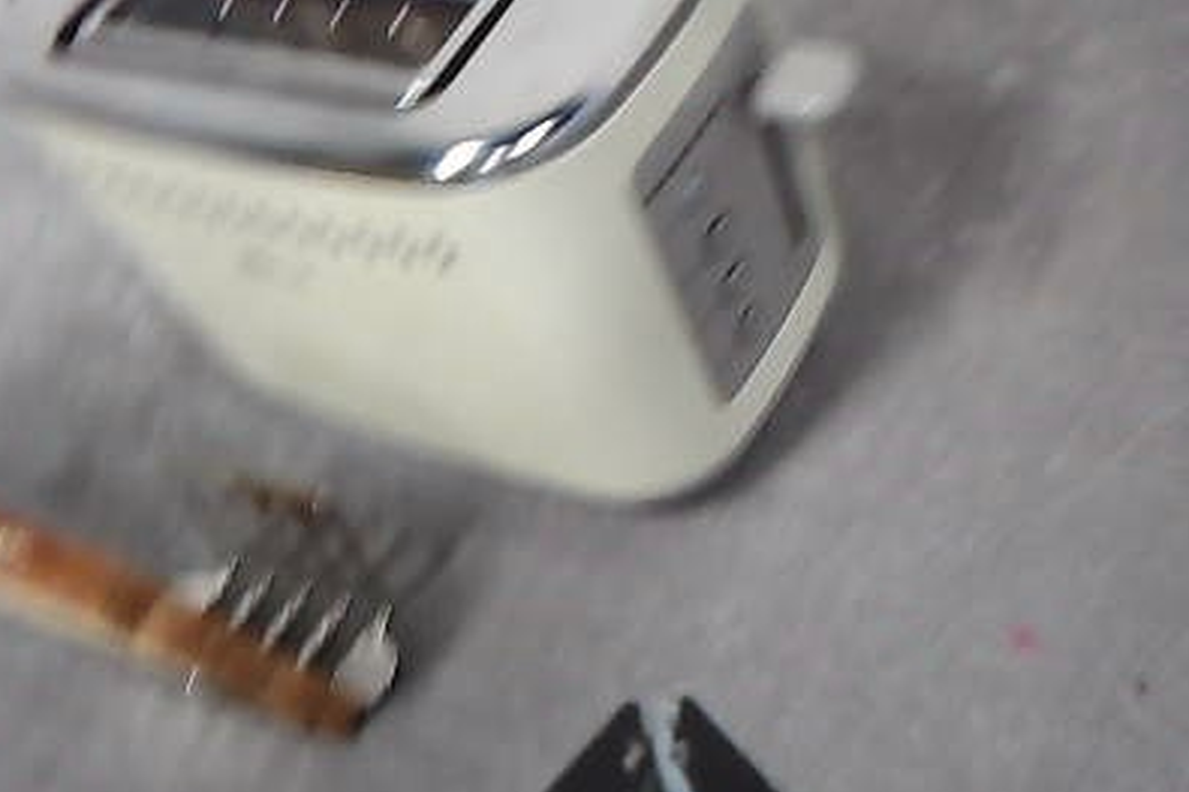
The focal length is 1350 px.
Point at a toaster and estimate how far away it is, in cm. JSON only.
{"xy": [431, 100], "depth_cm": 35.9}
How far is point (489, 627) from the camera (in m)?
0.482
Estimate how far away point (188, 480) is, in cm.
56.6
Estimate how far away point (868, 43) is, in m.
0.600
